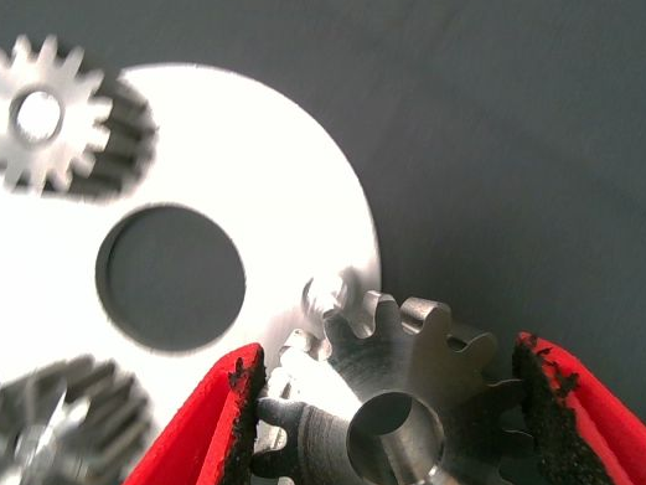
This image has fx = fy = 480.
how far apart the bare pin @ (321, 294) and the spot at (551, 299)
8.5 centimeters.

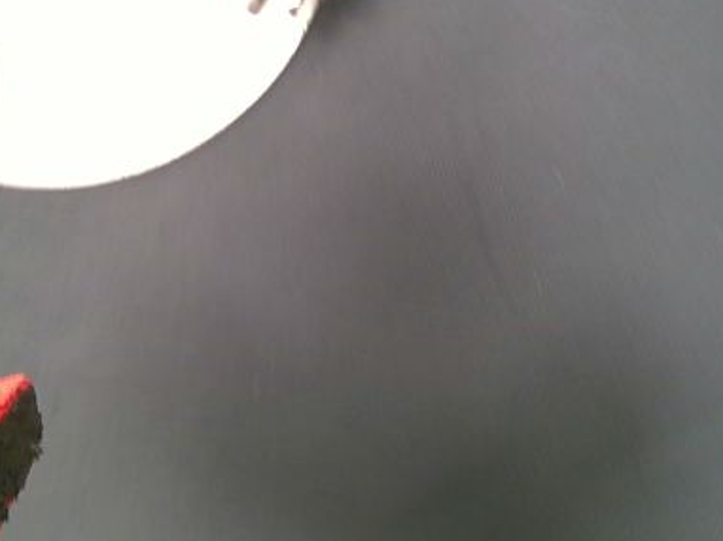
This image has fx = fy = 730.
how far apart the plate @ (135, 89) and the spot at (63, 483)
9.8 centimeters.

